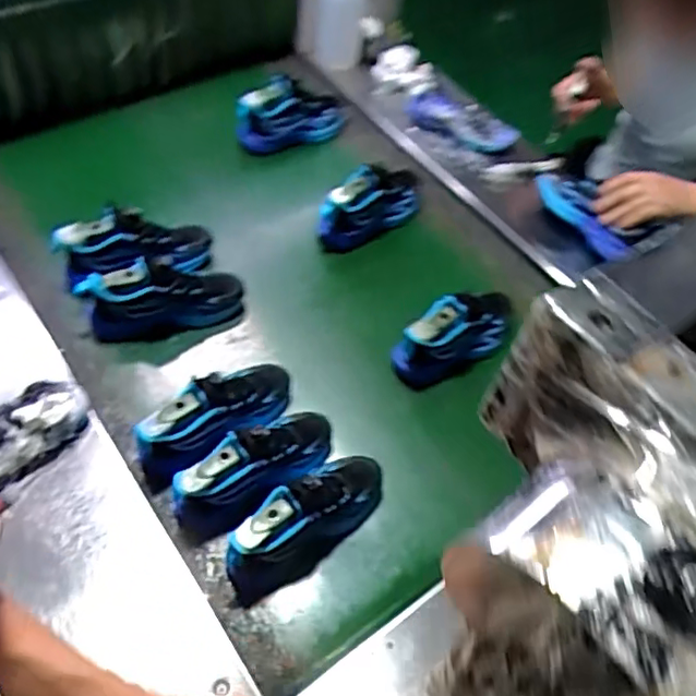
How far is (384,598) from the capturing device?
88.7 cm

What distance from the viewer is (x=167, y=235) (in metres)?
1.123

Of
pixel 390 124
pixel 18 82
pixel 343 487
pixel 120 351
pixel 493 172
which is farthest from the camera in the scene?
pixel 390 124

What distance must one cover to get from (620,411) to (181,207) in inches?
45.12

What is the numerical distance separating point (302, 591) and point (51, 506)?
1.140 ft

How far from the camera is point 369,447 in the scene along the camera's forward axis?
1058 millimetres

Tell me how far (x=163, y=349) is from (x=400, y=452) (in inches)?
16.81

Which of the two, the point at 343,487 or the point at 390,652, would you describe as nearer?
the point at 390,652

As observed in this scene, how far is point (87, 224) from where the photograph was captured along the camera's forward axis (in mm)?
1084

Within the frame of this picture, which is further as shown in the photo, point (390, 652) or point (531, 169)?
point (531, 169)

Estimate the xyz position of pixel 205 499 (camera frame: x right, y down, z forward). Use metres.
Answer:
(-0.183, 0.194, 0.854)

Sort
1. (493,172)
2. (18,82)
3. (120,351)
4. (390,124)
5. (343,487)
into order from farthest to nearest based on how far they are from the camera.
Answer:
(390,124)
(493,172)
(18,82)
(120,351)
(343,487)

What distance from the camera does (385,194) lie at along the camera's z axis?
1.313 meters

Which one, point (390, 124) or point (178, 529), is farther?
point (390, 124)

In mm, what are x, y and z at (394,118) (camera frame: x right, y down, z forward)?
(118, -582, 1685)

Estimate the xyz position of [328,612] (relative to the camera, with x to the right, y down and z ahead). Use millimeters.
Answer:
(-25, 345, 866)

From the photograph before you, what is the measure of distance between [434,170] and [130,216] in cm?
72.8

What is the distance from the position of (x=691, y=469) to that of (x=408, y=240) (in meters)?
1.085

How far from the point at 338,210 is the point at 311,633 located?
29.11 inches

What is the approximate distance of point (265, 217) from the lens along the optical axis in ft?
4.410

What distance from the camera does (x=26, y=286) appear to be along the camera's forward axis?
1.129 m

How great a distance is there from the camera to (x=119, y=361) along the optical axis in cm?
105.9

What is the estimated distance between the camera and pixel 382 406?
1.100 metres
